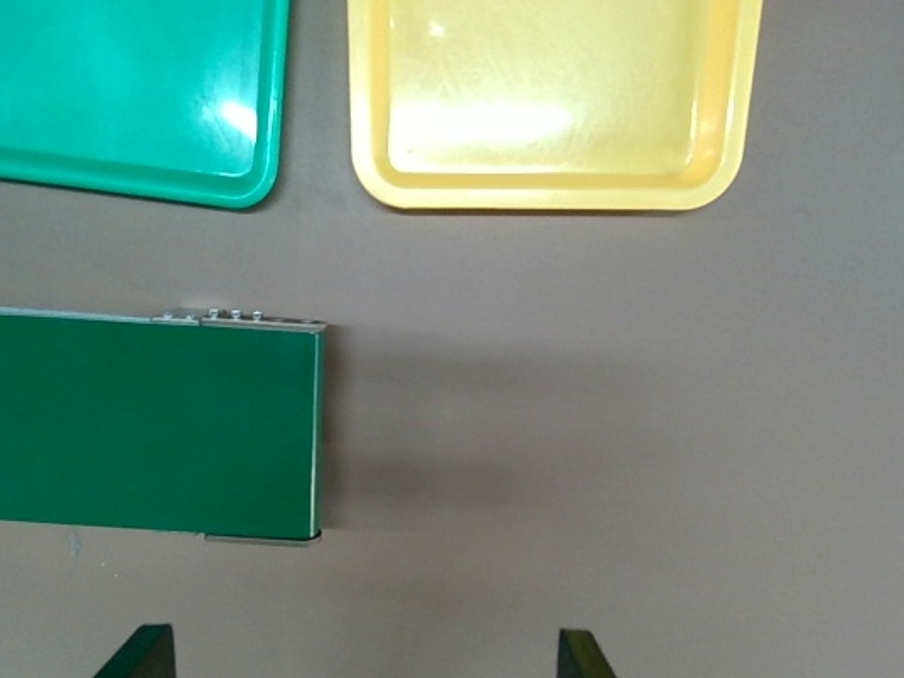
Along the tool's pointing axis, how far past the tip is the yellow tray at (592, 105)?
Close to 31.9 centimetres.
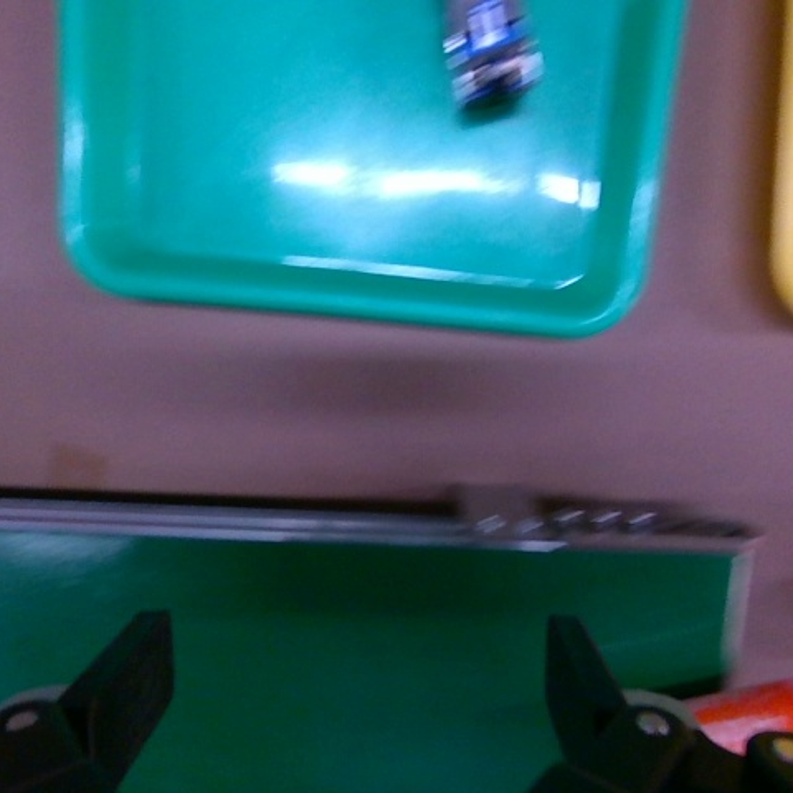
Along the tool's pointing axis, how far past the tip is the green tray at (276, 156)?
Close to 14.5 centimetres.
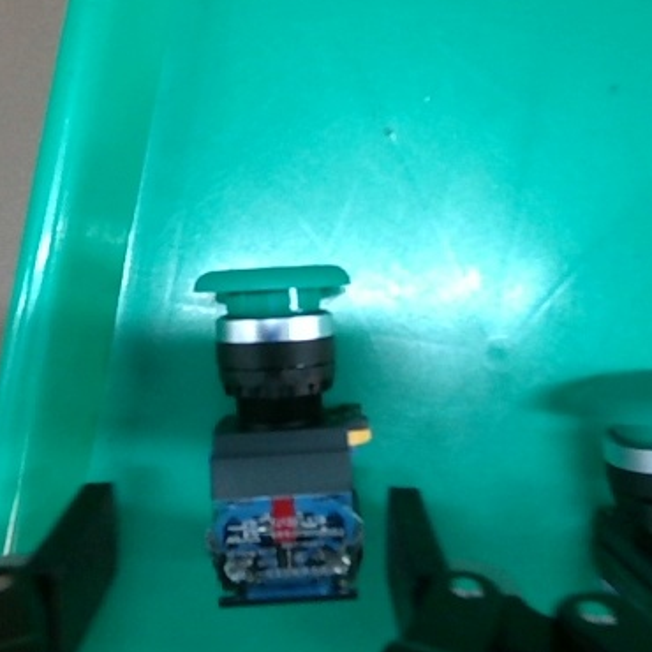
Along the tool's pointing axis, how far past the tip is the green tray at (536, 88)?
Close to 4.3 centimetres.
